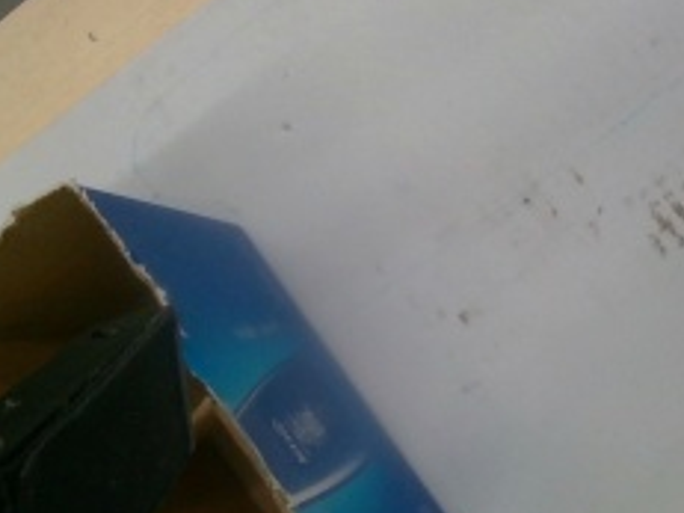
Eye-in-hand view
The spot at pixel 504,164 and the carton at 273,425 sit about 0.204 m from each other.
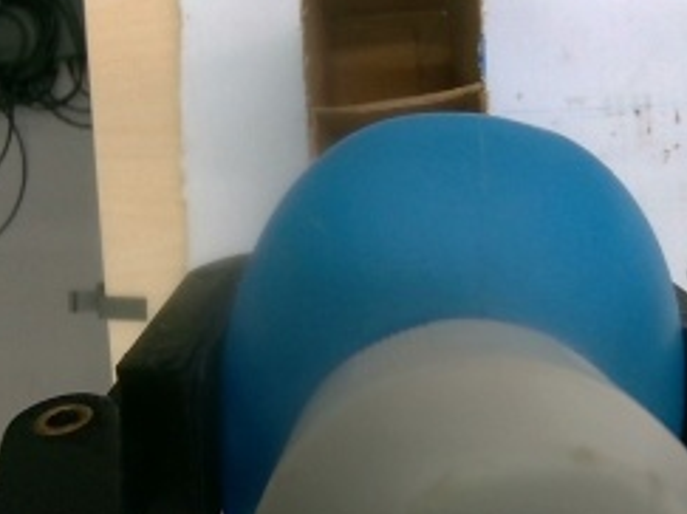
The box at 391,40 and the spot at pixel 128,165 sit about 0.250 m from each other.
